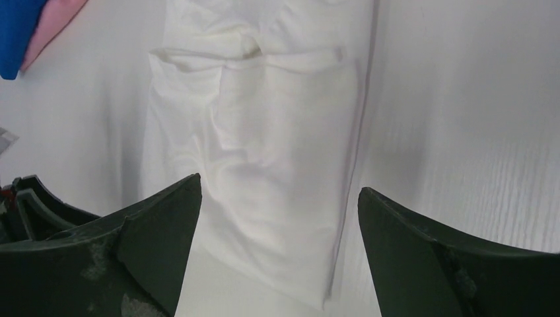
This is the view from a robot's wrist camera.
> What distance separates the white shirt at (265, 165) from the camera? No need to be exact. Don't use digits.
two hundred sixty-four millimetres
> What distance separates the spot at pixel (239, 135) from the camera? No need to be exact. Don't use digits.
two hundred seventy-five millimetres
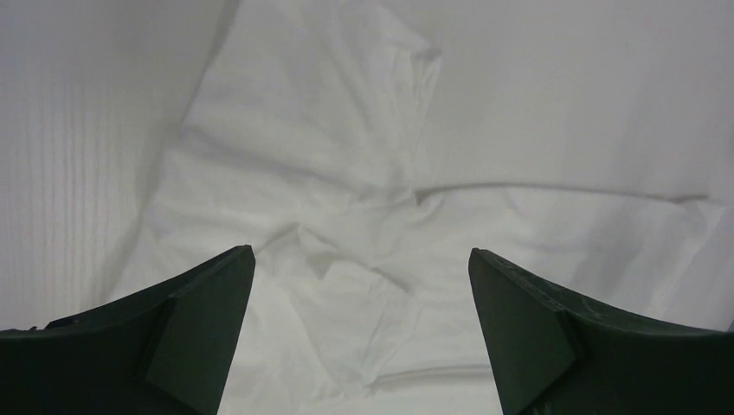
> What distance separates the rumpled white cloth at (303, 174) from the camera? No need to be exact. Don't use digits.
two hundred sixty-seven millimetres
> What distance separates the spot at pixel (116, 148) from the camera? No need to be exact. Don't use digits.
two hundred twenty-three millimetres
